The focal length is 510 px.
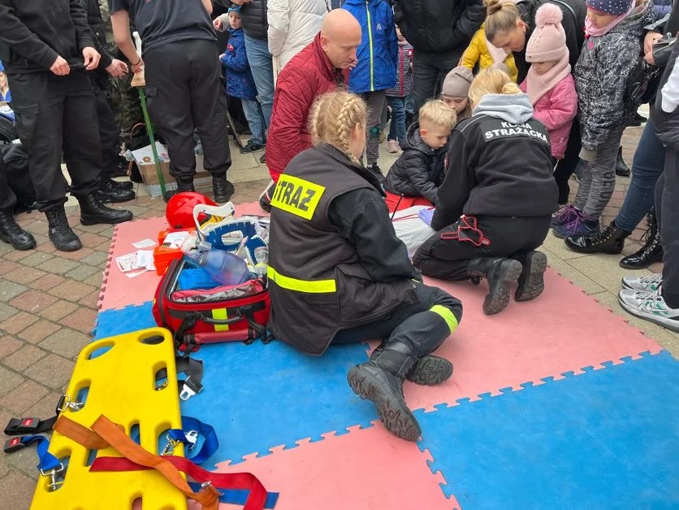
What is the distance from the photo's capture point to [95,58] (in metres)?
3.91

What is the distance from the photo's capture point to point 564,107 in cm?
377

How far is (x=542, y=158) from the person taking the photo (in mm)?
2939

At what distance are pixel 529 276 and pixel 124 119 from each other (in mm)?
4873

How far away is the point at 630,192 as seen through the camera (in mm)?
3432

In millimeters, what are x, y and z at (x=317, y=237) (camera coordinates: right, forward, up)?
(-100, 2383, 83)

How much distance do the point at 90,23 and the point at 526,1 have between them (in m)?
3.75

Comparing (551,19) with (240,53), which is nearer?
(551,19)

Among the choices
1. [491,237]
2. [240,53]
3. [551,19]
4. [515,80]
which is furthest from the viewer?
[240,53]

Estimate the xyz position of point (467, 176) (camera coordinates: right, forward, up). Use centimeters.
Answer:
(77, 310, 48)

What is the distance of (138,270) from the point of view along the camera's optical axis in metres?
3.62

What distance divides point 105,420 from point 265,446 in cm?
65

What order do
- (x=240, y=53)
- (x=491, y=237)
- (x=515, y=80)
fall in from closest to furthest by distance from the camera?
(x=491, y=237), (x=515, y=80), (x=240, y=53)

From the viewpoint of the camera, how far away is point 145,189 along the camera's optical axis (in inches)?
206

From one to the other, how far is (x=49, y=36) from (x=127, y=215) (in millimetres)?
1491

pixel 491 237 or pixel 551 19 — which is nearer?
pixel 491 237

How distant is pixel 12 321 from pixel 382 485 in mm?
2536

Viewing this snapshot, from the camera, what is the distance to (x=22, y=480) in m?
2.12

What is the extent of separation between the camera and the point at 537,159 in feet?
9.54

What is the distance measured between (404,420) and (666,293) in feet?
5.71

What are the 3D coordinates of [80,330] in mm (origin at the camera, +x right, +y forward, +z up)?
(-1542, 3045, -449)

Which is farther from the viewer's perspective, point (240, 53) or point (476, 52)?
point (240, 53)

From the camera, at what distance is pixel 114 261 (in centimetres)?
377
